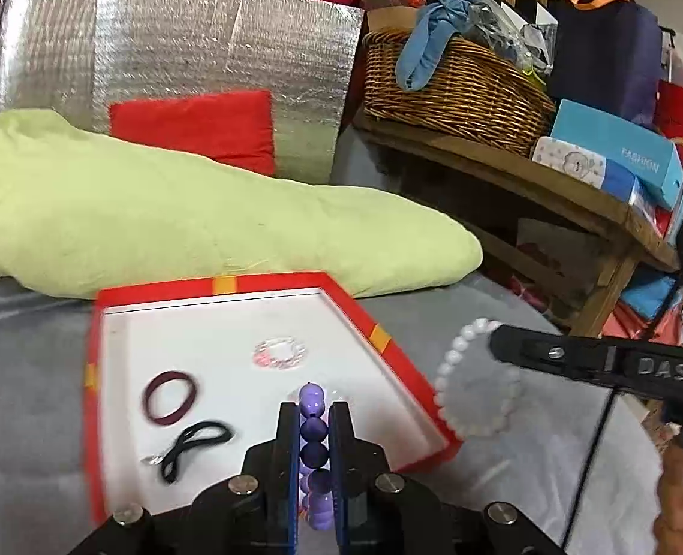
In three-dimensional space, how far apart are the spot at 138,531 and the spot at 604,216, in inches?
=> About 24.6 inches
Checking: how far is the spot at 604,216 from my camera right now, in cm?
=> About 46.0 centimetres
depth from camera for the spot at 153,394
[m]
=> About 0.258 metres
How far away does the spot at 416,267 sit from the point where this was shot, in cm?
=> About 51.3 centimetres
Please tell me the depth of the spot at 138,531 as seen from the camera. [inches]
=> About 2.1 inches
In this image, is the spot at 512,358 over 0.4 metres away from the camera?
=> No
